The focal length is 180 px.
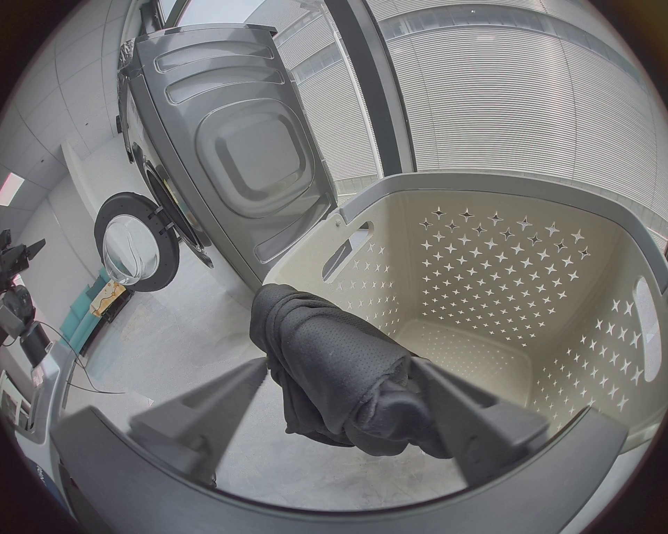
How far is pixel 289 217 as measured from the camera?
0.438 meters

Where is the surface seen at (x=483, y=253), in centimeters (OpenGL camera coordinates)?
(22.7, 2.1, -22.7)

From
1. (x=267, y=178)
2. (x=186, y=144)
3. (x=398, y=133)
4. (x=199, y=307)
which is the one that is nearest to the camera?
(x=186, y=144)

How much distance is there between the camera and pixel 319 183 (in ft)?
1.635

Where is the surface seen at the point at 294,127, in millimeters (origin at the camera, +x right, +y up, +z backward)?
(-104, 362, -390)

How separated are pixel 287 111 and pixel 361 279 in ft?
1.494

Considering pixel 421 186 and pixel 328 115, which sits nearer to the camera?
pixel 421 186

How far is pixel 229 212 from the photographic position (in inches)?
12.47

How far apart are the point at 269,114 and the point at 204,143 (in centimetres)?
17.5

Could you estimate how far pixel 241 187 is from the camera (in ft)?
1.070

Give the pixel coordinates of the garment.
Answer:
[334,362]

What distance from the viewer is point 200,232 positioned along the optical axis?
1.039ft

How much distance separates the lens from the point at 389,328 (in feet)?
1.218

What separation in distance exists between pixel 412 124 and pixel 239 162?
1.875 ft

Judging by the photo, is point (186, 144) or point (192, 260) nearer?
point (186, 144)

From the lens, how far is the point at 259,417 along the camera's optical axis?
1.171ft

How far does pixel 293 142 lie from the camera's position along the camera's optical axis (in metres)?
0.401

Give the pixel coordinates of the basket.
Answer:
[529,209]

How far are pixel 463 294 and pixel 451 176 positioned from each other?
8.74 inches
